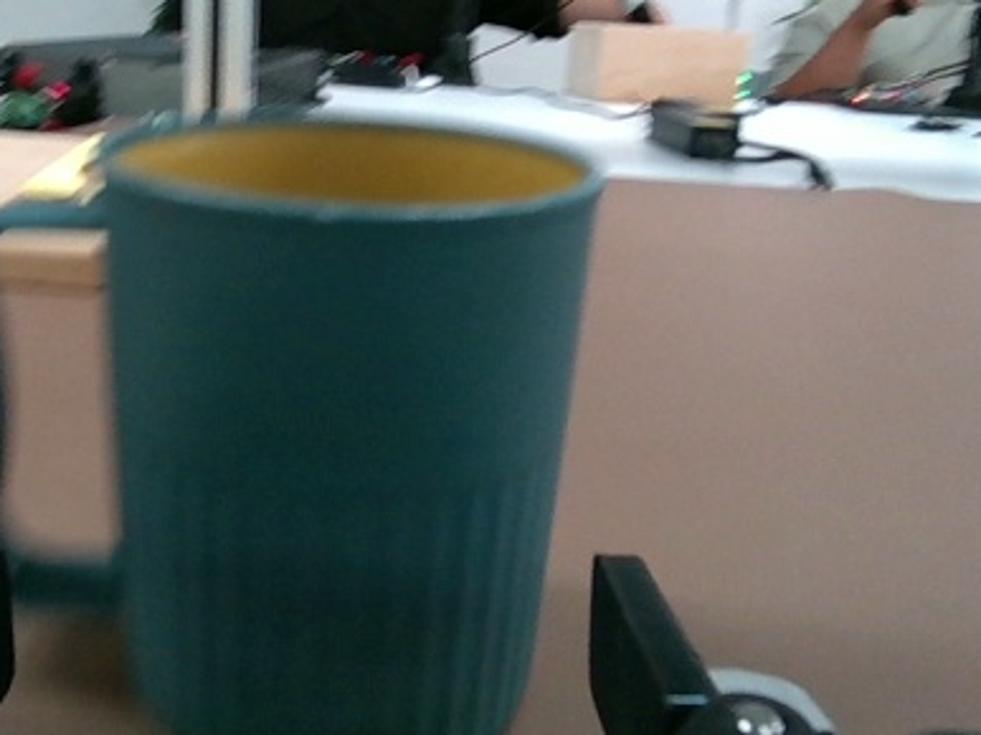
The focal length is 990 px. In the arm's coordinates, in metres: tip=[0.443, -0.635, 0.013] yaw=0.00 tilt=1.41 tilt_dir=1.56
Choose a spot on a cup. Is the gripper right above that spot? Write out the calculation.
Cup: at (343, 447)
Going straight down, the gripper lands at: (296, 719)
Offset right in the picture ~ 0.005 m
Offset up in the picture ~ -0.020 m (measured in the arm's xy plane; from this camera angle, the point appears above the landing spot)
Picture right, in the arm's axes = (cos(yaw), sin(yaw)) = (cos(0.00), sin(0.00)) = (1.000, 0.000)
Picture up, in the arm's axes = (-sin(yaw), cos(yaw)) = (0.000, 1.000)
Move = offset right * picture right + offset up * picture up = 0.005 * (1.000, 0.000) + (-0.020) * (0.000, 1.000) = (0.005, -0.020) m
New position = tip + move = (0.443, -0.635) + (0.005, -0.020) = (0.448, -0.655) m
Length of the move = sqrt(0.005**2 + (-0.020)**2) = 0.021 m
Lined up (within 0.02 m)? 0.021 >= 0.02, so no
